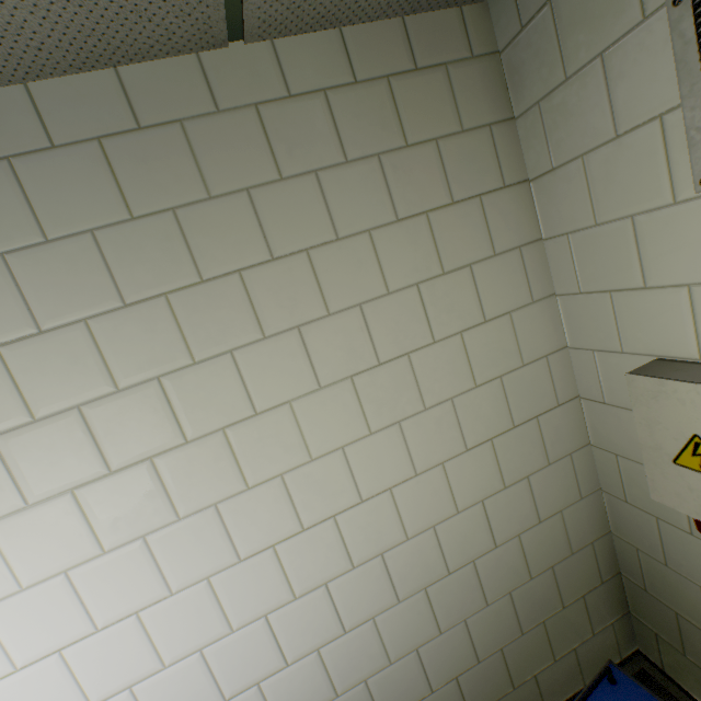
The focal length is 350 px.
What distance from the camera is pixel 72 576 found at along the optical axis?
1.17m

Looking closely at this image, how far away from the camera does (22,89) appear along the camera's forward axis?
1023 millimetres

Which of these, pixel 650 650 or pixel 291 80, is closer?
pixel 291 80

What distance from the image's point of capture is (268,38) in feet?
3.84

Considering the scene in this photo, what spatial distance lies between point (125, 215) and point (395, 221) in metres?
0.92

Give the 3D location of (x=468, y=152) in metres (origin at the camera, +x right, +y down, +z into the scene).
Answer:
(0.47, -0.79, 1.40)

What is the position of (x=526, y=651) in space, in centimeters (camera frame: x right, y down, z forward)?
(85, 146, 170)

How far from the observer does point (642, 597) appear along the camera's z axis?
5.69ft

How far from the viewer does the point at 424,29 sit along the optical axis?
4.30 feet

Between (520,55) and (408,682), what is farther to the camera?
(408,682)

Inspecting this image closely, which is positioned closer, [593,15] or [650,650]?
[593,15]

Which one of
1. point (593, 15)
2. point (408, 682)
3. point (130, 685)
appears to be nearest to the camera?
point (593, 15)

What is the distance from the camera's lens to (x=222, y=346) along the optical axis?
1227 mm

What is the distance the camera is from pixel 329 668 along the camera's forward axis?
56.7 inches

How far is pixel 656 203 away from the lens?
1.08m

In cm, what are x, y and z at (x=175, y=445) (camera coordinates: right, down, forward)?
(-61, 33, 121)

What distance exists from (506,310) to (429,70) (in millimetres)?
979

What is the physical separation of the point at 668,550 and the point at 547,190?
5.26 ft

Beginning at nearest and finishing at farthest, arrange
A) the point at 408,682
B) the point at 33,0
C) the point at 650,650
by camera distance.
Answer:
the point at 33,0, the point at 408,682, the point at 650,650

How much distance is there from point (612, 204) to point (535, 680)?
7.22 ft

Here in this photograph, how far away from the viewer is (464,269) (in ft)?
4.72

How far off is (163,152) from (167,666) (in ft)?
5.88

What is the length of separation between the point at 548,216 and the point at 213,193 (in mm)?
1311
